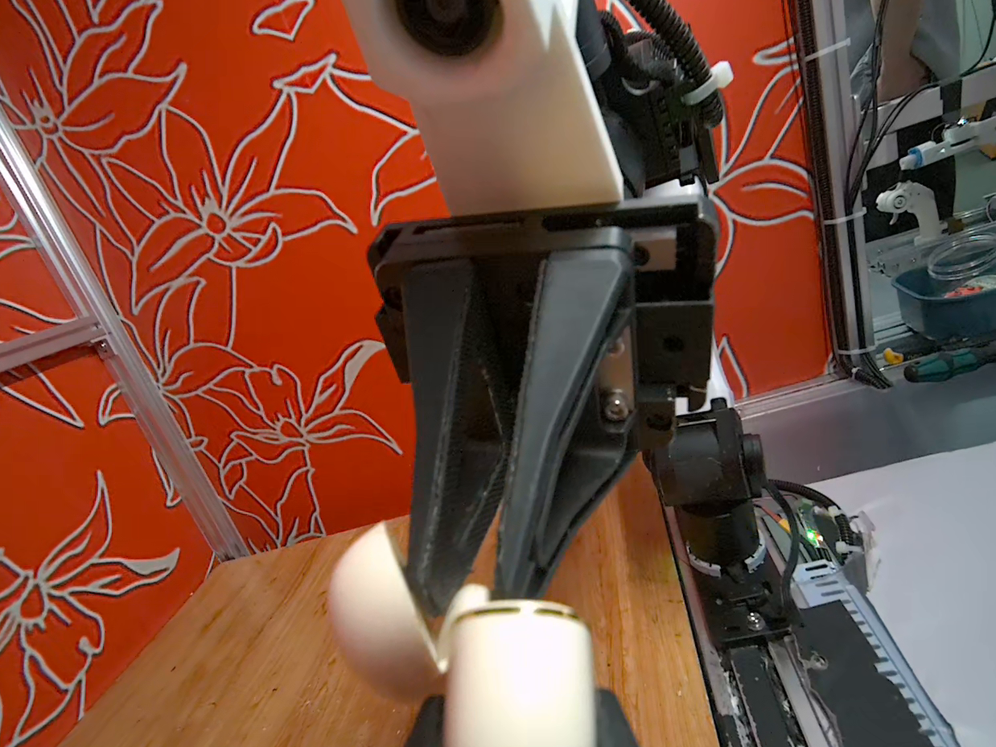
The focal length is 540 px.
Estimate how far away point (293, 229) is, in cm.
75.5
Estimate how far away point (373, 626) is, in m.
0.101
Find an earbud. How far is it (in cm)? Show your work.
Pixel: (520, 720)
Edges: (444, 740), (594, 740)
Apparent size = 594 − 444 = 150 px
Real size ≈ 2.0 cm
Depth = focal length × real size ÷ apparent size = 540 × 2.0 ÷ 150 = 7.2 cm
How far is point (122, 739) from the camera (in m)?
0.581
